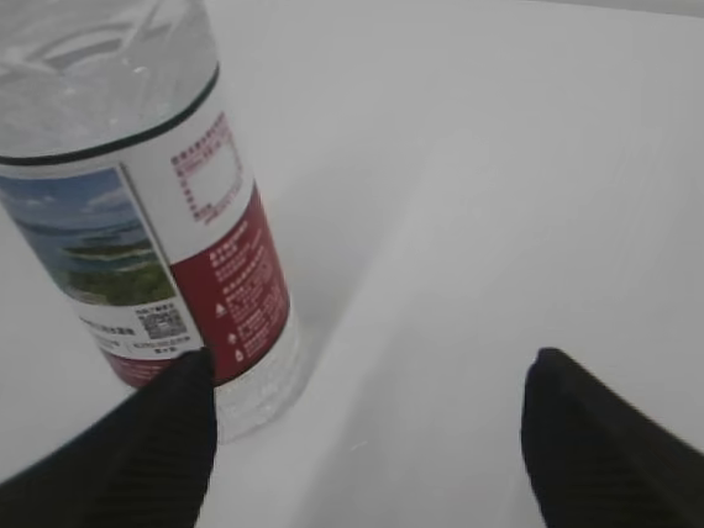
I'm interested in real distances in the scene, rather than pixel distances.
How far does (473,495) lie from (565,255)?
0.371 feet

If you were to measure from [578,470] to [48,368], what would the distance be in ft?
0.716

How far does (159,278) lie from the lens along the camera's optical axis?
153 mm

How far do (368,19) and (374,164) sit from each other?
0.566 ft

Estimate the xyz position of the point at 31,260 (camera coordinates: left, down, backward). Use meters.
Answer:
(0.151, -0.002, -0.293)

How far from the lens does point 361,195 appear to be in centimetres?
30.0

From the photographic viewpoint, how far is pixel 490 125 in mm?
329

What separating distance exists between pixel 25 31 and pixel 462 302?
17.7 centimetres

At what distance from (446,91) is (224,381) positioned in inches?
9.43

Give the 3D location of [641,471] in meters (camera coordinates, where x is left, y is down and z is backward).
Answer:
(-0.035, 0.025, -0.074)

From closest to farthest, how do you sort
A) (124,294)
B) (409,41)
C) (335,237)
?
(124,294)
(335,237)
(409,41)

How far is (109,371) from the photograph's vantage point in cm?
24.1

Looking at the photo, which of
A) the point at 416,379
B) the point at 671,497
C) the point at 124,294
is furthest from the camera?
the point at 416,379

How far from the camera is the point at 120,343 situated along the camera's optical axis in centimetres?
17.1

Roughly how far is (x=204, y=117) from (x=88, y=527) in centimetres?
9.5

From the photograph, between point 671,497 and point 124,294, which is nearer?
point 671,497

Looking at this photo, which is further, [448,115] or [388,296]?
[448,115]

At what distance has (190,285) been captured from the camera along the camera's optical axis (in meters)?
0.158

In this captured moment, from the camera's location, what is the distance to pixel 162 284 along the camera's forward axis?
15.4 centimetres

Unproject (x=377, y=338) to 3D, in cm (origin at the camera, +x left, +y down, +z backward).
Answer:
(-1.0, 2.9, -23.8)

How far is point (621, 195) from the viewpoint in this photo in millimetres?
279

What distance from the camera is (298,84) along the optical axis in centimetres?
38.1

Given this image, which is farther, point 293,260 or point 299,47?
point 299,47
